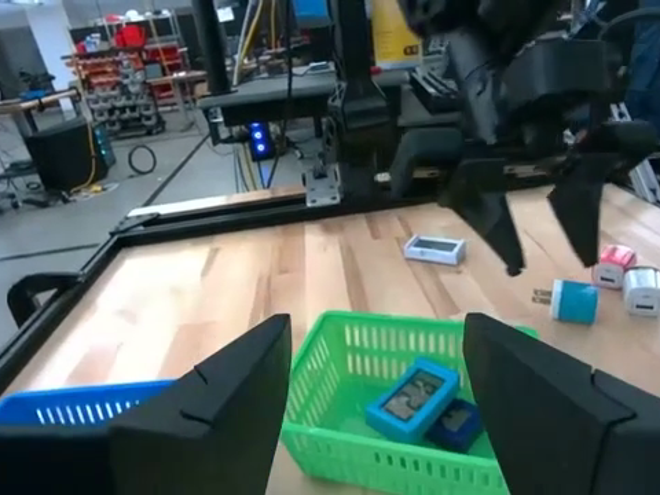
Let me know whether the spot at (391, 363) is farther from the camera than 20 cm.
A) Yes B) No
A
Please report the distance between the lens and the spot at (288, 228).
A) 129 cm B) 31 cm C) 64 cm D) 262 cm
C
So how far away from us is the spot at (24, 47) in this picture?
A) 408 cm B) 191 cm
A
